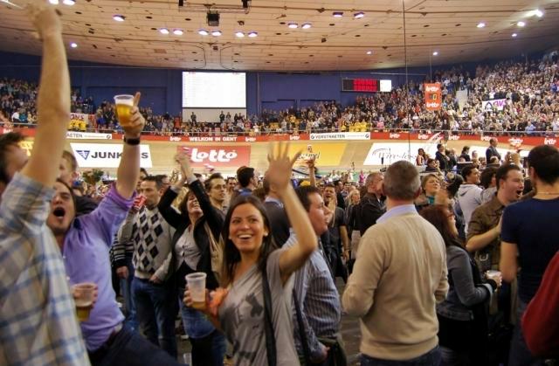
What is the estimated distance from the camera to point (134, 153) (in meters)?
2.00

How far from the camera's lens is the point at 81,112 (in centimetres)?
2322

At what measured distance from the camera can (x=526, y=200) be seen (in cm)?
237

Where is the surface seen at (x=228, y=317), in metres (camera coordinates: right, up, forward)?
(-0.20, -0.54, 1.76)

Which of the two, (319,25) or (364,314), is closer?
(364,314)

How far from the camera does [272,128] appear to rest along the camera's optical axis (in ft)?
74.7

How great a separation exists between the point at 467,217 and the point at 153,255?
10.9 ft

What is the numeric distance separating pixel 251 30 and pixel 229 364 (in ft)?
60.0

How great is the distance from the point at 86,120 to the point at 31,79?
20.4ft

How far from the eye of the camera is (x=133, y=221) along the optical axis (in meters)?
4.26

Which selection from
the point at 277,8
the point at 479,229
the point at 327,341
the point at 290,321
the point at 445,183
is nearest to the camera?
the point at 290,321

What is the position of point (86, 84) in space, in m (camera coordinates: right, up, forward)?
(-11.25, 5.76, 25.69)

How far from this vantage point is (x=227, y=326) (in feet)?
5.83

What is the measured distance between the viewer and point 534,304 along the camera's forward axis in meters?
1.33

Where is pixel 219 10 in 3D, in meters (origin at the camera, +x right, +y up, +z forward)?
(-2.09, 6.04, 15.37)

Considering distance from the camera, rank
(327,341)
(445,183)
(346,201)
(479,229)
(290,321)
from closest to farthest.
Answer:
1. (290,321)
2. (327,341)
3. (479,229)
4. (445,183)
5. (346,201)

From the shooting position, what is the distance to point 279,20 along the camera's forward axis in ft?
57.1

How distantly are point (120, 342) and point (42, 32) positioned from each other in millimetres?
1228

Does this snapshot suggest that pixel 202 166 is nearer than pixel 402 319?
No

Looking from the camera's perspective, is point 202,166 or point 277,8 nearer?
point 277,8

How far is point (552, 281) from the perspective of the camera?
4.15 feet

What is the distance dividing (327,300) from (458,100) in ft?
85.2

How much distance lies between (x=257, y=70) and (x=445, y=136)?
1364 centimetres
